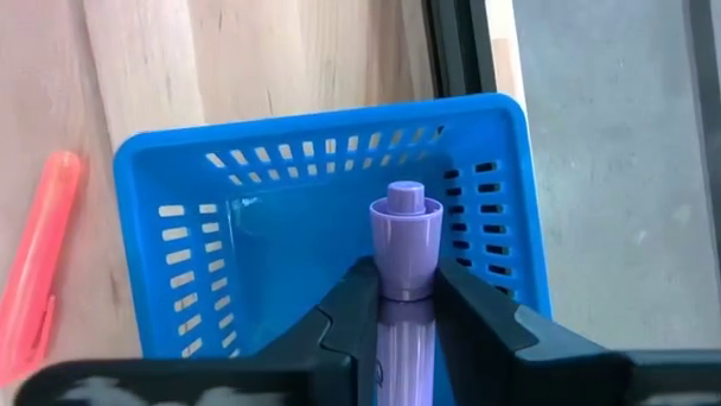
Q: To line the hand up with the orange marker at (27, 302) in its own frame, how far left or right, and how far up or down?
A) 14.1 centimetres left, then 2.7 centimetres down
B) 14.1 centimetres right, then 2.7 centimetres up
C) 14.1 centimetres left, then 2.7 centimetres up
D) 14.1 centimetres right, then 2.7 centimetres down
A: A
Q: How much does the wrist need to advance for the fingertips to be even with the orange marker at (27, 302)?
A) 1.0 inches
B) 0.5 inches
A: A
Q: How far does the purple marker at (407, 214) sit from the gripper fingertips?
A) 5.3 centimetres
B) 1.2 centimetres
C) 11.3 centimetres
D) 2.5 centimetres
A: D
